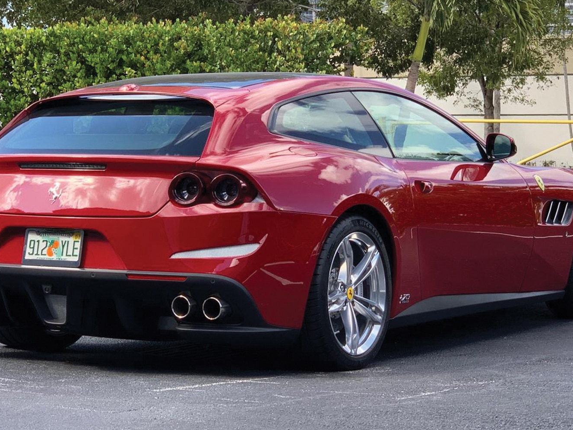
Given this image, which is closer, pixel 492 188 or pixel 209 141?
pixel 209 141

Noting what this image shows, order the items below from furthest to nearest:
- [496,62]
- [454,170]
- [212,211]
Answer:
1. [496,62]
2. [454,170]
3. [212,211]

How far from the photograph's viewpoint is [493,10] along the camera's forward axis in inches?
1019

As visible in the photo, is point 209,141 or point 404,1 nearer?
point 209,141

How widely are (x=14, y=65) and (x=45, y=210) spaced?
13852 mm

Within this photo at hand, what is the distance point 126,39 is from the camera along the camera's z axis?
62.3 ft

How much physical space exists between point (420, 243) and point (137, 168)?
5.59ft

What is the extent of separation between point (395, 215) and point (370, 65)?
22863 mm

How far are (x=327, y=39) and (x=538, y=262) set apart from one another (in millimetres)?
12479

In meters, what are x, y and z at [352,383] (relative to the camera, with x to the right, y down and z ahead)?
(0.31, 0.79, 5.75)

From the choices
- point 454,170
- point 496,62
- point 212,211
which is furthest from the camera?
point 496,62

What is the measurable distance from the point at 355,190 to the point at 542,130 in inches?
1259

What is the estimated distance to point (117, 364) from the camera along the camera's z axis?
6312 millimetres

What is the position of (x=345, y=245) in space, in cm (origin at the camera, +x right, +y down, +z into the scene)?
(29, 15, 603)

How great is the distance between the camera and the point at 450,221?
681cm

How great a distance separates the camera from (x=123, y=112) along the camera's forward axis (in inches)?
243

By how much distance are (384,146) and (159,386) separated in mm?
1883

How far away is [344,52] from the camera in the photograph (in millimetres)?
20106

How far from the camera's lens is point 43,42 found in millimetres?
18981

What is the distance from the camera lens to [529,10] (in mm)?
24825

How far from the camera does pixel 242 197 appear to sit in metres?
5.58

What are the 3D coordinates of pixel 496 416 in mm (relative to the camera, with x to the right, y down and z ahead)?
(858, 821, 5009)
